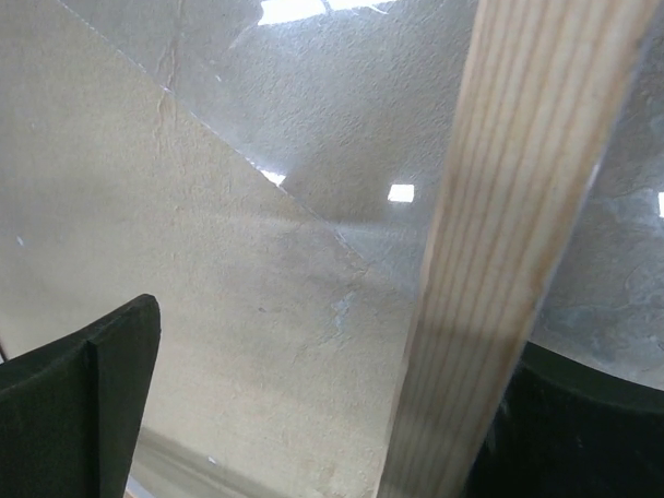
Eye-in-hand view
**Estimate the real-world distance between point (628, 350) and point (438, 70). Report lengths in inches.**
Best guess: 3.6 inches.

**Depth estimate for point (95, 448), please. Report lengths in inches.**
Depth: 3.8 inches.

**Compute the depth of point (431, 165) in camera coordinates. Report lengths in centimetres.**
Maybe 13.1 centimetres.

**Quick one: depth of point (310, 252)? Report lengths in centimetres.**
Close to 16.4 centimetres.

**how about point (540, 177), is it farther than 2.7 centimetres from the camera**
Yes.

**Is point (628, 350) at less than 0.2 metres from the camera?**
Yes.

